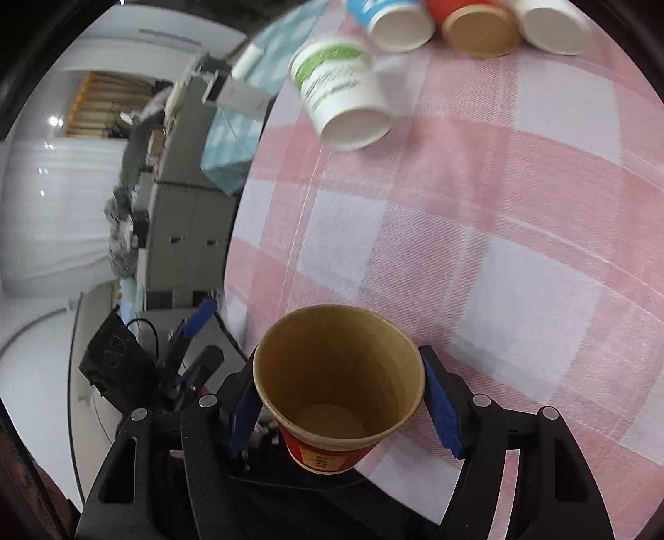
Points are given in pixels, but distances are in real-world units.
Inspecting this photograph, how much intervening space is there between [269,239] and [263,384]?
0.178 m

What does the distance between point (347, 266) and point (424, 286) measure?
5.9 centimetres

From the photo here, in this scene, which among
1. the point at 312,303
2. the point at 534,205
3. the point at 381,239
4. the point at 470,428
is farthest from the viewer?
the point at 312,303

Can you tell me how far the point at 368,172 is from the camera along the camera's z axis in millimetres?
167

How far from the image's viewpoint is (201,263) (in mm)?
1097

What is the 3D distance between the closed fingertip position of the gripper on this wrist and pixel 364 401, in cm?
3.6

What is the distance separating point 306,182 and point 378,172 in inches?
2.94

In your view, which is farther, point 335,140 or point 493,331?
point 335,140

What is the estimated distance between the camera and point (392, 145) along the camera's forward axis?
153 mm

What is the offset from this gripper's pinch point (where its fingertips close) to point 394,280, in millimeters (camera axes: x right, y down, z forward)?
(31, -40, 27)

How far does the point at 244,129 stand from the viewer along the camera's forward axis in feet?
1.608

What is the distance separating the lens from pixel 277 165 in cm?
23.7

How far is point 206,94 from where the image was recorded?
348 mm

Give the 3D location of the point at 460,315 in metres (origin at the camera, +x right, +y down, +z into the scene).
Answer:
(0.065, 0.016, 0.129)

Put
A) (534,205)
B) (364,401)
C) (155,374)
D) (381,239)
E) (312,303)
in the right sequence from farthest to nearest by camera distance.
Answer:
(155,374)
(312,303)
(381,239)
(364,401)
(534,205)

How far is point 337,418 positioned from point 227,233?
47.06 inches

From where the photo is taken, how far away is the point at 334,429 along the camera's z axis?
14.1cm

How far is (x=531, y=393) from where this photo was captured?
99 millimetres

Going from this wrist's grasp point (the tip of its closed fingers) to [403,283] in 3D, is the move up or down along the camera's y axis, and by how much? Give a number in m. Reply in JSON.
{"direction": "up", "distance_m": 0.038}

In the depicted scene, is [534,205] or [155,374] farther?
[155,374]

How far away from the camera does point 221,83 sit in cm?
35.0

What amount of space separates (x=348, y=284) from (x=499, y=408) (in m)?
0.130

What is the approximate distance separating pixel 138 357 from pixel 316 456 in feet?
0.917

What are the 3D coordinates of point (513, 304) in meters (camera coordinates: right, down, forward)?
(0.089, 0.010, 0.110)

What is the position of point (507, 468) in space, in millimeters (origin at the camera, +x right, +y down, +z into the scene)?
(104, 115, 103)

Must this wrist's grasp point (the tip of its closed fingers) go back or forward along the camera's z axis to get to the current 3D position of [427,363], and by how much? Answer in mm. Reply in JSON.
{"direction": "back", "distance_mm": 30}

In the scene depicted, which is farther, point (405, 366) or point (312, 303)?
point (312, 303)
